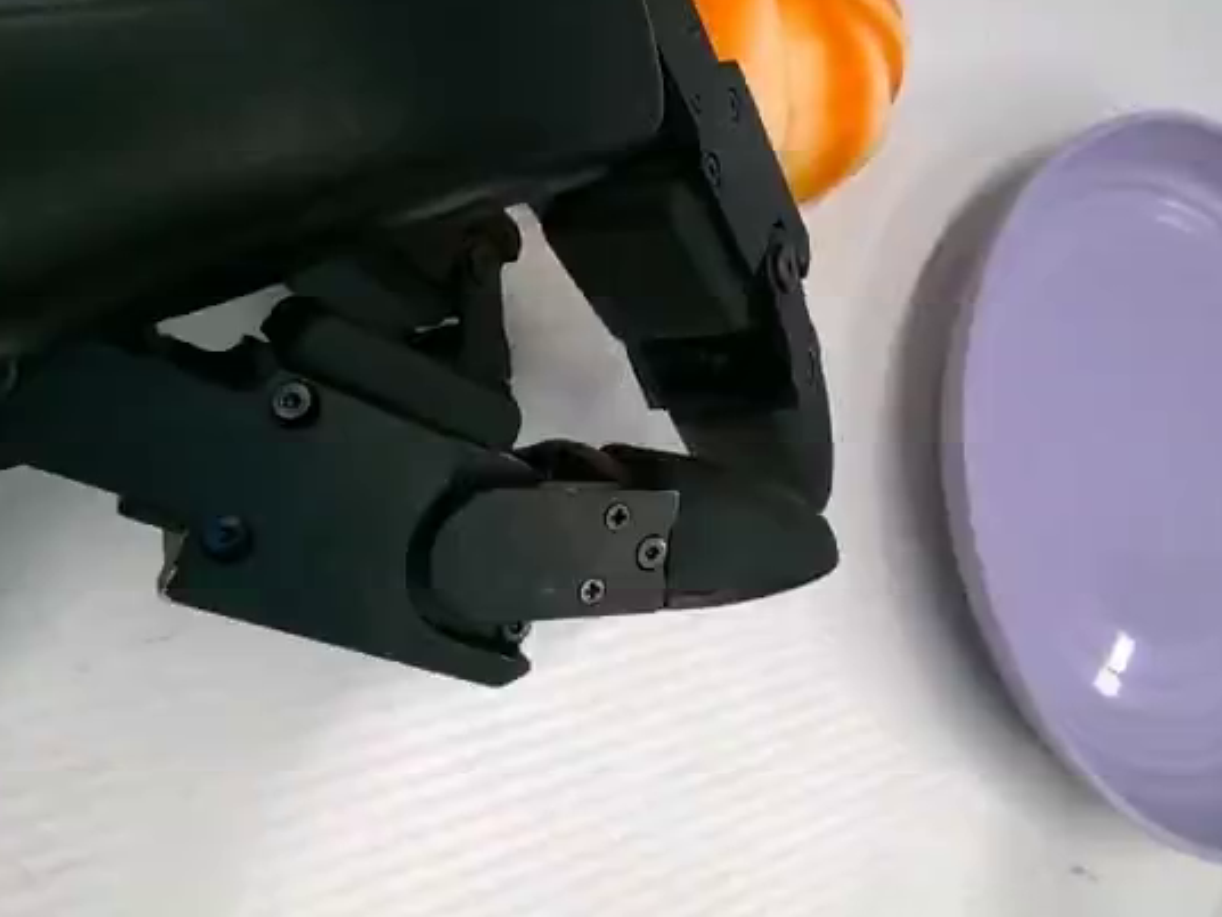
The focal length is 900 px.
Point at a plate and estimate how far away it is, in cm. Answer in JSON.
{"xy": [1177, 507], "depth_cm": 26.3}
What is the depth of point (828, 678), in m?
0.211
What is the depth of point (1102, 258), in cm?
26.0
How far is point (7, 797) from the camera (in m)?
0.146
